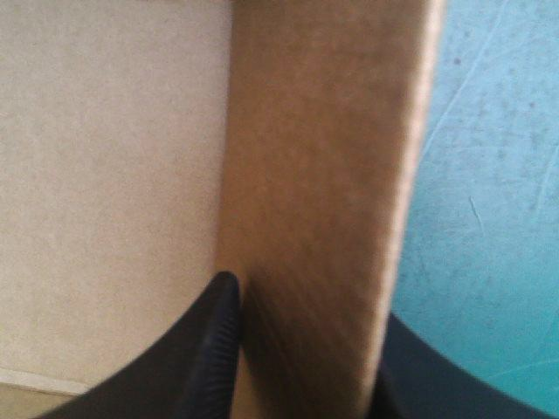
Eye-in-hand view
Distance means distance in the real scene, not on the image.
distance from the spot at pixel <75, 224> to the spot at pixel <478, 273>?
16.1 centimeters.
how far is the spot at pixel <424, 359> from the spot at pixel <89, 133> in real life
14.2 centimeters.
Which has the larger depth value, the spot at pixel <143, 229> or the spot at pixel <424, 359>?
The spot at pixel <143, 229>.
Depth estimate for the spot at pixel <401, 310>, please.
17.7 centimeters.
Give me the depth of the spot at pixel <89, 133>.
16.5 centimeters.
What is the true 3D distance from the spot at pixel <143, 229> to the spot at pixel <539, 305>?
16.0 centimeters.
